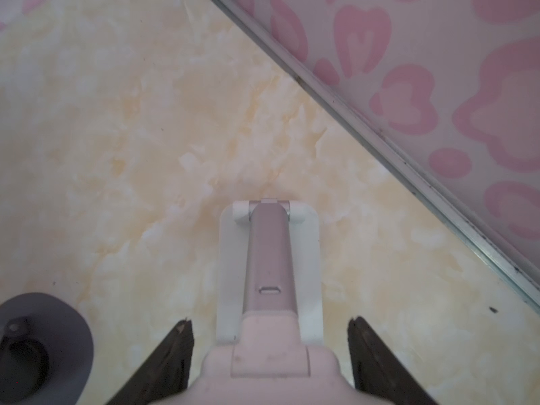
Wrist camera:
Q1. is the point at (445, 354) nearer to camera compared to the point at (391, 59)
Return a boolean.
A1. True

Q2. quick q: the point at (104, 343) under 3 inches from the cam? Return a boolean.
A2. False

Q3. Say which is nearer to the lens: the point at (277, 124) or the point at (262, 345). Tell me briefly.
A3. The point at (262, 345), it seems.

Q4. How far does the camera sit from the point at (197, 117) (inches)? Tell me briefly.
A4. Its depth is about 7.3 inches.

Q5. From the camera, how far is the point at (403, 262) (inches)? Tell me briefly.
A5. The camera is 6.5 inches from the point at (403, 262).

Q6. What's the 3D distance the point at (262, 345) to the point at (277, 124) (inches)? Tell me briefly.
A6. Looks like 6.0 inches.

Q7. I want to know how far the point at (391, 59) is from the point at (403, 262). (in inches) Tell me briefly.
A7. Around 5.9 inches.

